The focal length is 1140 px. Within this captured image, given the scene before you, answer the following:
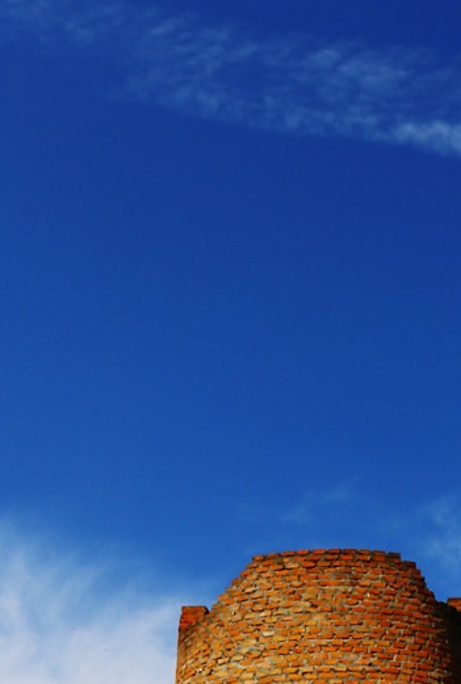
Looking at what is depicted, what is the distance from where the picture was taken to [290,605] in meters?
12.7

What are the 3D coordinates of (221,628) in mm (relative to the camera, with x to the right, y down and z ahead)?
(-108, 3435, 13099)

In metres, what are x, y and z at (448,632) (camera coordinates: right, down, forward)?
(2.56, 3.47, 12.90)

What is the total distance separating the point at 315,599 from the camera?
12.6 m

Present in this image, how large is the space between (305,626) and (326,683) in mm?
706

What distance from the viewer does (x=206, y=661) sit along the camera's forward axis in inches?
513

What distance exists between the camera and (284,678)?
1220 cm

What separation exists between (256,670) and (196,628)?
137 centimetres

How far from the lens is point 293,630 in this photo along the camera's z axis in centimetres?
1248

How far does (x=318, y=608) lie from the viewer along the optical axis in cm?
1256

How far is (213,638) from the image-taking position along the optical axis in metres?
13.1

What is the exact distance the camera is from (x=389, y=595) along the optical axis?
12738 millimetres

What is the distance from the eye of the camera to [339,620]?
1244 centimetres

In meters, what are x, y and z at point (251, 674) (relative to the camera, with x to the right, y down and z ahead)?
(0.23, 3.80, 12.44)

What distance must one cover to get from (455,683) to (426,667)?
480mm
